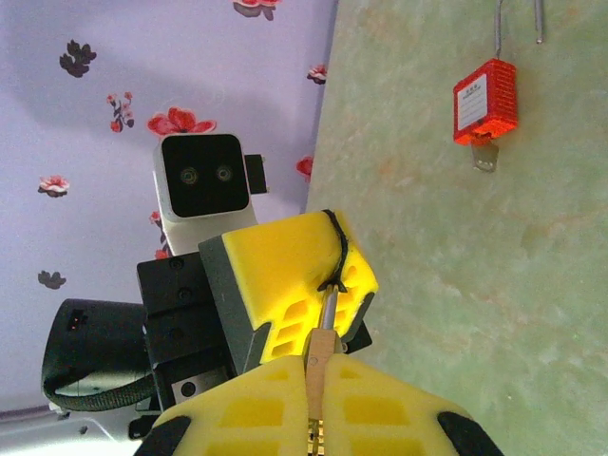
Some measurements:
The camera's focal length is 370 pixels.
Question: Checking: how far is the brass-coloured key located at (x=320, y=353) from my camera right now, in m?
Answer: About 0.087 m

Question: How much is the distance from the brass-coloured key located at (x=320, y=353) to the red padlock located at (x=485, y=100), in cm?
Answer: About 22.2 cm

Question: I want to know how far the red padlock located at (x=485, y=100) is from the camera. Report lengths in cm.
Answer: About 24.0 cm

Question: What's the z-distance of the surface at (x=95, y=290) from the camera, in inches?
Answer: About 25.9 in

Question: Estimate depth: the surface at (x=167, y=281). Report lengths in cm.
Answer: About 16.4 cm

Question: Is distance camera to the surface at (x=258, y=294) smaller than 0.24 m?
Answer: Yes

